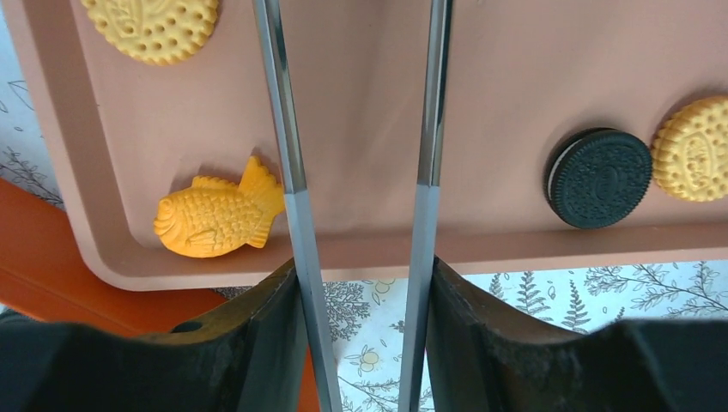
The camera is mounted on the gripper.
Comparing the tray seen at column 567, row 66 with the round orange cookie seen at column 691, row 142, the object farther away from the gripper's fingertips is the round orange cookie.
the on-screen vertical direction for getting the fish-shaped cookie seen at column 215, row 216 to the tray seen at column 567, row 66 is up
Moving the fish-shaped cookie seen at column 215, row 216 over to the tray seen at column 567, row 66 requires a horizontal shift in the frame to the right.
